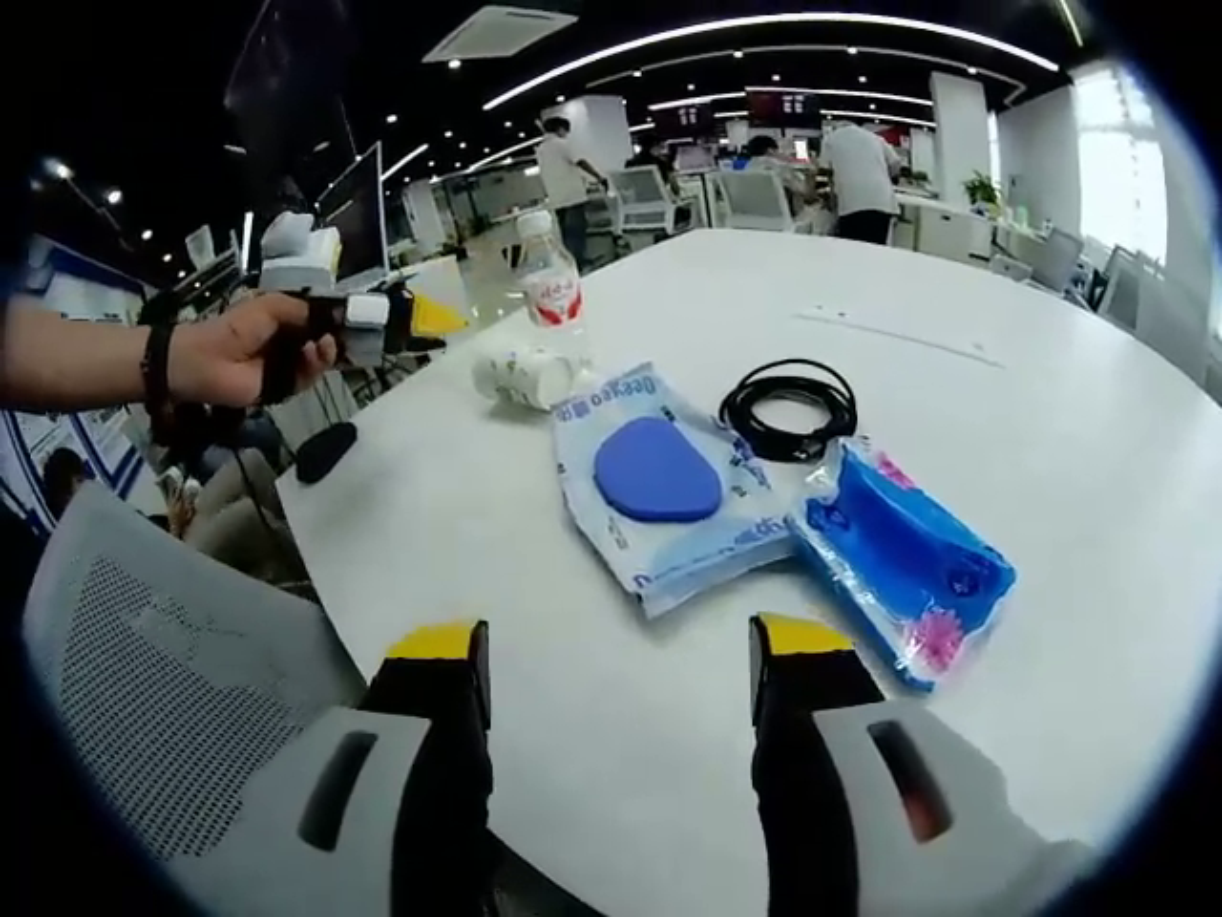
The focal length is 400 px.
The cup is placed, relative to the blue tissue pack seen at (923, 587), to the left in this shot.
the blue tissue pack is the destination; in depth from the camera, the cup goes closer
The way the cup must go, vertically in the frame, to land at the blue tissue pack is down.
